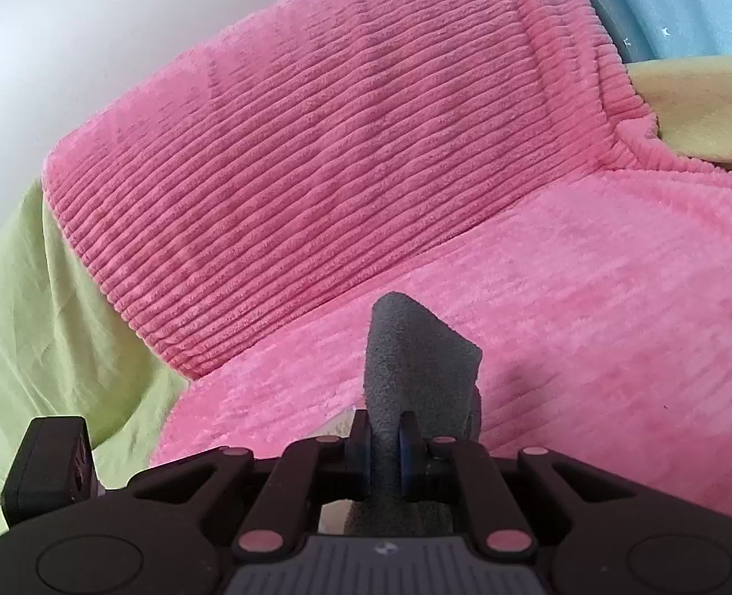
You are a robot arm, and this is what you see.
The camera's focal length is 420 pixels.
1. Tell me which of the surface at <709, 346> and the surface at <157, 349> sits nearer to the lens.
Weighing the surface at <709, 346> against the surface at <157, 349> for camera distance, the nearer is the surface at <709, 346>.
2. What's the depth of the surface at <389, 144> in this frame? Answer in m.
The camera's distance to the surface at <389, 144> comes out to 0.49 metres.
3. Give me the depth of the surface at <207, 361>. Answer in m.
The camera is separated from the surface at <207, 361> by 0.59 metres.
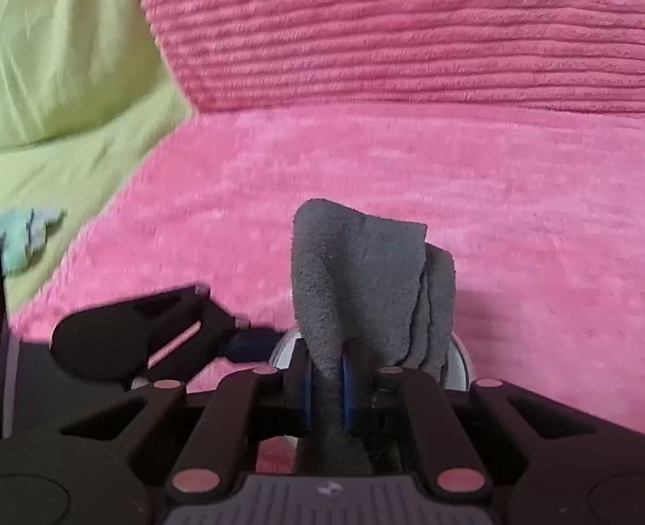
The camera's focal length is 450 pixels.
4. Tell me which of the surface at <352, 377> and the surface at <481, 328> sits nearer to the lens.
Weighing the surface at <352, 377> against the surface at <481, 328> for camera distance, the nearer is the surface at <352, 377>.
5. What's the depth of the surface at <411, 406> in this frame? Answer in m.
The camera's distance to the surface at <411, 406> comes out to 0.08 metres.
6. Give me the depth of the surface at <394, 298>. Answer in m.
The camera is separated from the surface at <394, 298> by 0.16 metres.
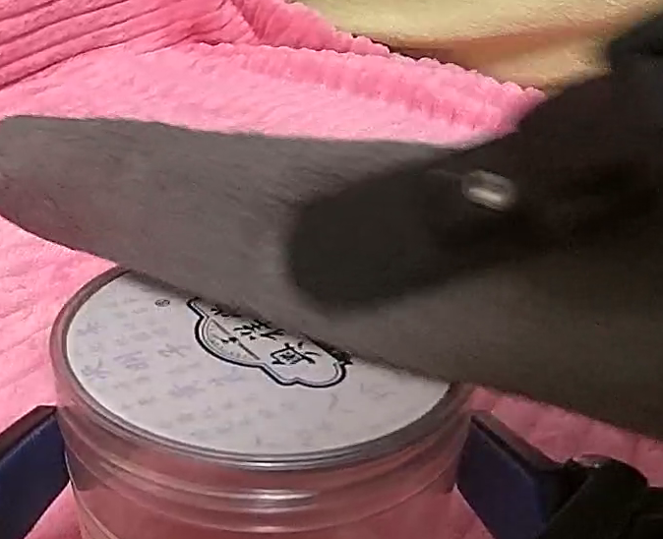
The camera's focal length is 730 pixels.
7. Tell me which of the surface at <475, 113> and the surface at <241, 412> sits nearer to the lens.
Weighing the surface at <475, 113> against the surface at <241, 412> for camera distance, the nearer is the surface at <241, 412>.
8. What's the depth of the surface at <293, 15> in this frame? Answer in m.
The camera's distance to the surface at <293, 15> comes out to 0.57 metres.
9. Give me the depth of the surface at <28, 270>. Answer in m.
The camera is separated from the surface at <28, 270> by 0.32 metres.
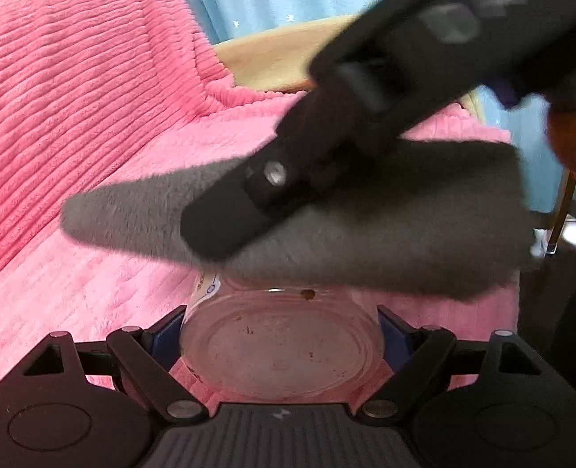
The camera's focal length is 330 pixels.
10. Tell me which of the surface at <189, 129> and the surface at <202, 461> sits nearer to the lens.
Weighing the surface at <189, 129> against the surface at <202, 461> for camera distance, the nearer is the surface at <202, 461>.
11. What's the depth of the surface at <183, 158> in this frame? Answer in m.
The camera's distance to the surface at <183, 158> comes out to 0.46 metres.
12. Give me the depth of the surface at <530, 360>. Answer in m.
The camera is separated from the surface at <530, 360> by 0.07 metres.
